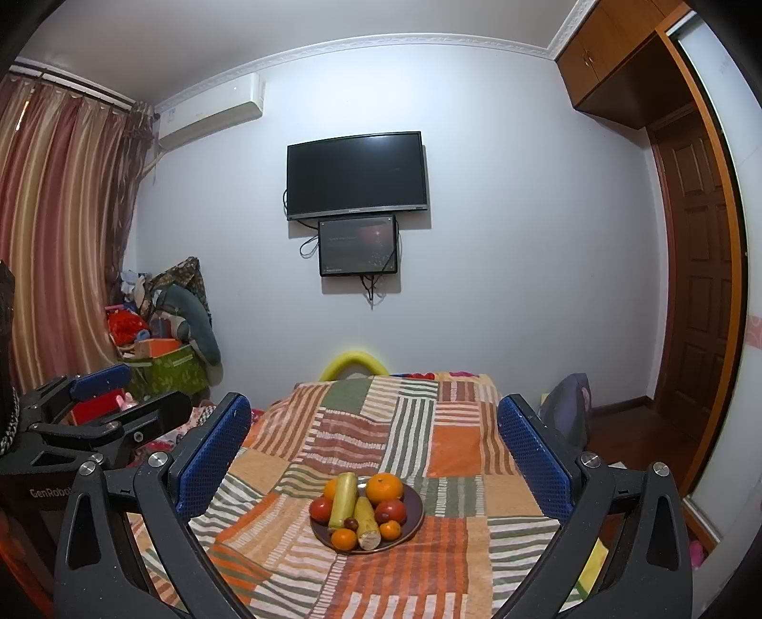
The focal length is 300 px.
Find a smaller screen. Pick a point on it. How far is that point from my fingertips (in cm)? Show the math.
Where the fingertips would meet: pixel (374, 396), depth ≈ 12.9 cm
Smaller screen: pixel (357, 246), depth ≈ 140.9 cm
Forward = object depth - fingertip depth = 140.9 - 12.9 = 128.0 cm
Right of the fingertips ≈ -7.1 cm
Down from the fingertips ≈ -37.0 cm
Straight-line distance = √(forward² + right² + down²) = √(128.0² + (-7.1)² + (-37.0)²) = 133.4 cm
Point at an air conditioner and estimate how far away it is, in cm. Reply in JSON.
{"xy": [212, 110], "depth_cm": 130.5}
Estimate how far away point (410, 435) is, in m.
0.66
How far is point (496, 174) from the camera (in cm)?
134.3
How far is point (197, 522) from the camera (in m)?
0.36
